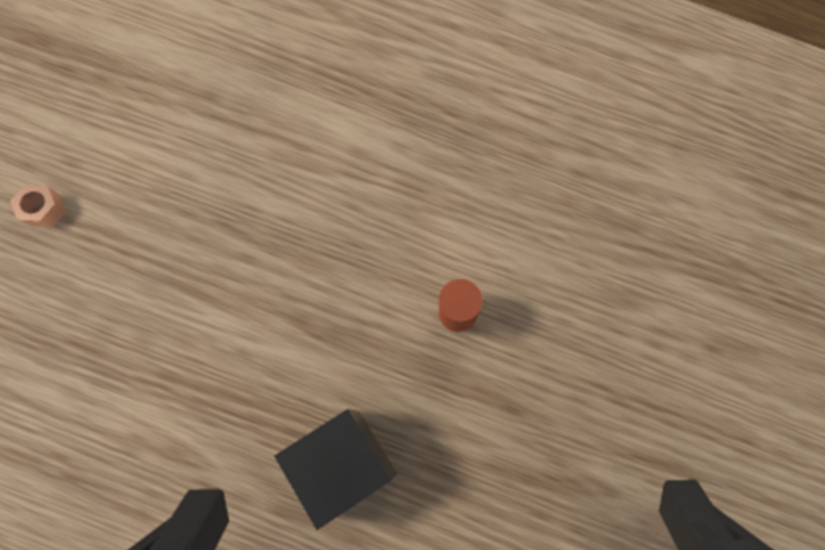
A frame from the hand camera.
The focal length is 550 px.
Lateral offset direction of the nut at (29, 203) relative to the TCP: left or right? Going by the photo, left.
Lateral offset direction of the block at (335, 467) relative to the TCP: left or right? Going by the photo, left.
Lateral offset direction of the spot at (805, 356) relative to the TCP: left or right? Going by the photo, right.
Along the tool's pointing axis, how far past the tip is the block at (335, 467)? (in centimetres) That'd be 7 cm.
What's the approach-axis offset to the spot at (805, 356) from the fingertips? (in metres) The spot at (805, 356): 0.12 m.
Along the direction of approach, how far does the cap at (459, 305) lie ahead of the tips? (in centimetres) 11 cm more.
